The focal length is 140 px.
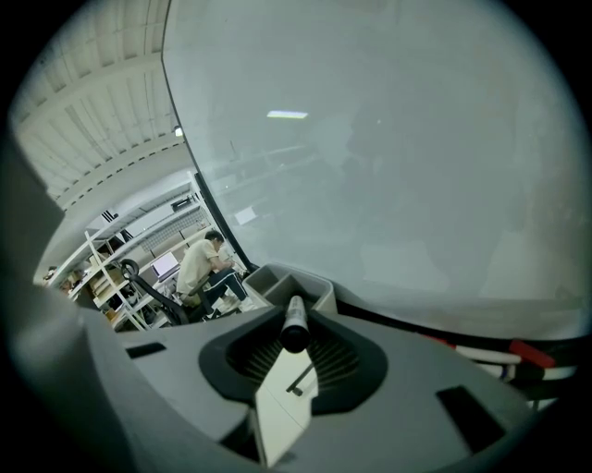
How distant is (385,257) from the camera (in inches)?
3.76

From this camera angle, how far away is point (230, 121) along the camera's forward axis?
0.13m

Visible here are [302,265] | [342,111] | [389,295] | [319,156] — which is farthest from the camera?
[302,265]

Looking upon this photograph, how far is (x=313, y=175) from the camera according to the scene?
101mm

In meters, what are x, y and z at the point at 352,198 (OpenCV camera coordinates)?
(0.039, -0.026, 0.090)

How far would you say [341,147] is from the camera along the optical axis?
75 millimetres

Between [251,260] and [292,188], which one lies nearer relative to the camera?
[292,188]

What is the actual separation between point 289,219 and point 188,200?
319.0 centimetres

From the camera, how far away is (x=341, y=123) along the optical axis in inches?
2.59

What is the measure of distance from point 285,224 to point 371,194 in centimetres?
10.7

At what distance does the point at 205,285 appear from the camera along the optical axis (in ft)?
3.75

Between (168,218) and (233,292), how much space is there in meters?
1.70

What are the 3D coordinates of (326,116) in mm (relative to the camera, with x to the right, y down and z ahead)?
(19, -72, 68)

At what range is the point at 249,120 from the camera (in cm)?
10.9

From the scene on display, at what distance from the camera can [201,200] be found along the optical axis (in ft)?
6.85

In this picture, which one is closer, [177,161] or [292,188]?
[292,188]

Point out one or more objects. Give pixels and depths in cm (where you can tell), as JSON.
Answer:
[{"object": "whiteboard", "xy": [389, 166], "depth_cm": 6.3}, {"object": "tray", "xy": [271, 276], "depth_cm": 26.9}, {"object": "marker", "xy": [293, 324]}]

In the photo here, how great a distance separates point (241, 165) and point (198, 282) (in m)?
1.42
